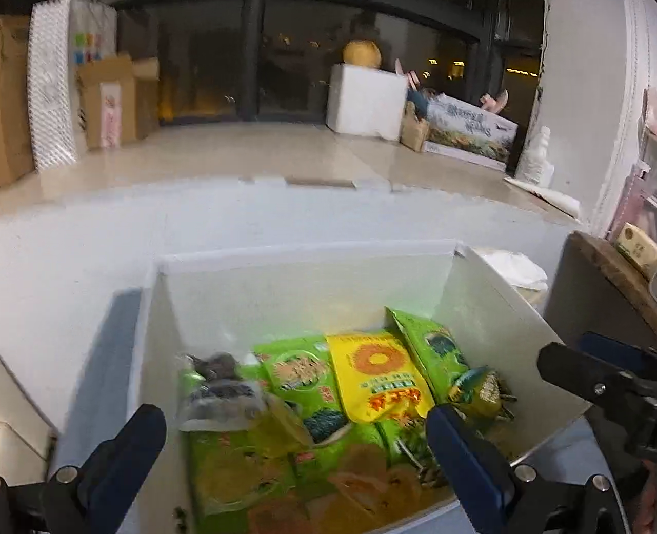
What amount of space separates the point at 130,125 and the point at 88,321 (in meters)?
0.412

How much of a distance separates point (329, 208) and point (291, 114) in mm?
576

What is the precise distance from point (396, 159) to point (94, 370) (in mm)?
578

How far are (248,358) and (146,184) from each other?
24.4 cm

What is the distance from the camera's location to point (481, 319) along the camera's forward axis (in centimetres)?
28.2

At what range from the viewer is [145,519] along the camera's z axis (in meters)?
0.075

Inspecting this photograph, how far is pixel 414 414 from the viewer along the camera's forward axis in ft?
0.743

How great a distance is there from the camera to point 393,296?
309mm

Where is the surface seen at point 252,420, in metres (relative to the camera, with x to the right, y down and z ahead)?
(-0.055, 0.111, 0.205)

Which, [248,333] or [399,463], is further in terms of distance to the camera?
[248,333]

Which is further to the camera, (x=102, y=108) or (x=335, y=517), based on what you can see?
(x=102, y=108)

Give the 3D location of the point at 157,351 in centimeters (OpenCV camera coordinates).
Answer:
(-10.4, 4.9, 16.7)

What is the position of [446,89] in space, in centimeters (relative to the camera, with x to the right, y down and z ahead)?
(39.6, -59.7, 87.0)

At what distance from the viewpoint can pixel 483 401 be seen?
0.223 metres

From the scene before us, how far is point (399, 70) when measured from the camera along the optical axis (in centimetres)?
75.3

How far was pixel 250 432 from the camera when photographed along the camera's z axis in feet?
0.653

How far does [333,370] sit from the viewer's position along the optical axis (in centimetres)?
26.6

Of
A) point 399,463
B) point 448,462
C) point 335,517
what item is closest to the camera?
point 448,462

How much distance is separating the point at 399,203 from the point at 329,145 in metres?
0.241

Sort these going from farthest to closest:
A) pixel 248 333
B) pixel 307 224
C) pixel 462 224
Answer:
pixel 462 224 > pixel 307 224 > pixel 248 333

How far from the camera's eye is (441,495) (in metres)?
0.180

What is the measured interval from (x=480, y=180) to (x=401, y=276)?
1.358 feet

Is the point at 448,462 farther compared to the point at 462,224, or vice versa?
the point at 462,224
